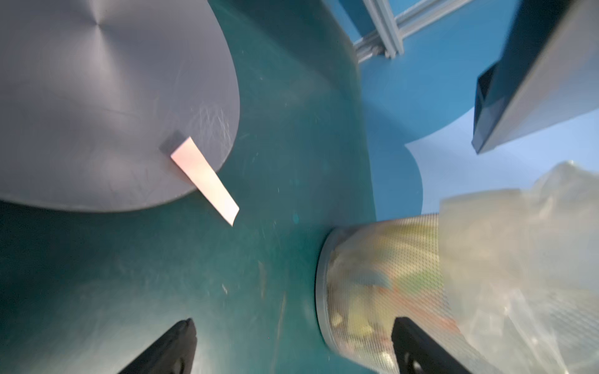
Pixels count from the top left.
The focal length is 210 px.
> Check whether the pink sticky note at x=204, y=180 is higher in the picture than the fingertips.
yes
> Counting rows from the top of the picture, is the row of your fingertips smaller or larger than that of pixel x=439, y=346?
smaller
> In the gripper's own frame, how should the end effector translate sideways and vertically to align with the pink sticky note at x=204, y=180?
0.070 meters left, 0.027 meters up
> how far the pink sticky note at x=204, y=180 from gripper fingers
0.113 meters
